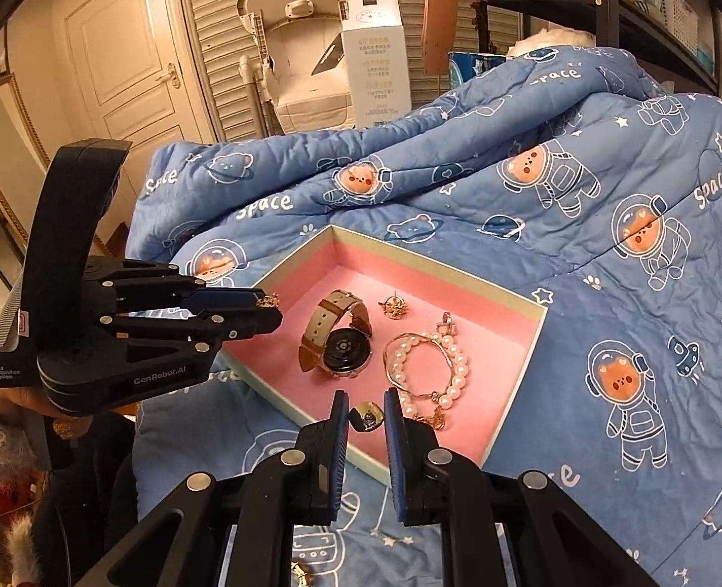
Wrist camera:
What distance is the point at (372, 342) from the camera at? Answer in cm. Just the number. 24.4
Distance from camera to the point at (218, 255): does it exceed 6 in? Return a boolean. True
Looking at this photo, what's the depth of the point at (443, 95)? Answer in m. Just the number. 0.395
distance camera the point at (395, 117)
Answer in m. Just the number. 0.543
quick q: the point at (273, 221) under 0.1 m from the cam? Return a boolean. False
